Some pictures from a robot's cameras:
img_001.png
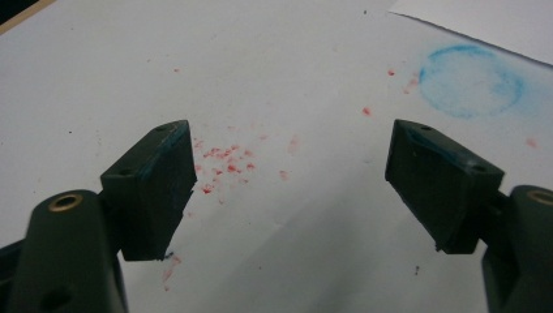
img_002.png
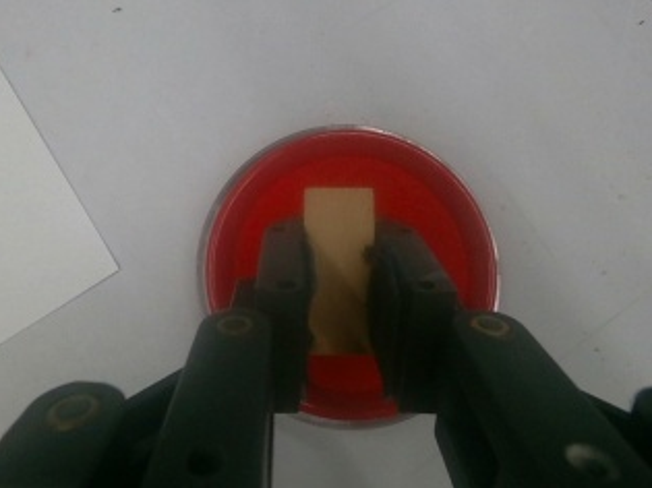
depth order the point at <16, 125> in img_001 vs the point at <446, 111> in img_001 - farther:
point at <16, 125> in img_001
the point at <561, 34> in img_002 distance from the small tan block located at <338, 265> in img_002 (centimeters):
11.9
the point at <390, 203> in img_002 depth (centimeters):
12.4
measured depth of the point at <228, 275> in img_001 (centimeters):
12.4
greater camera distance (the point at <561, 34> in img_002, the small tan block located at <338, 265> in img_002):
point at <561, 34> in img_002
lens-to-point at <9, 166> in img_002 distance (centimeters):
12.6
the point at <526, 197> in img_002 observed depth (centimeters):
14.1
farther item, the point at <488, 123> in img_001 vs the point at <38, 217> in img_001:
point at <488, 123> in img_001
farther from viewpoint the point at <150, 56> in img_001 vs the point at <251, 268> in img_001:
point at <150, 56> in img_001
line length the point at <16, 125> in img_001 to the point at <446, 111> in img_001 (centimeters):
29.1
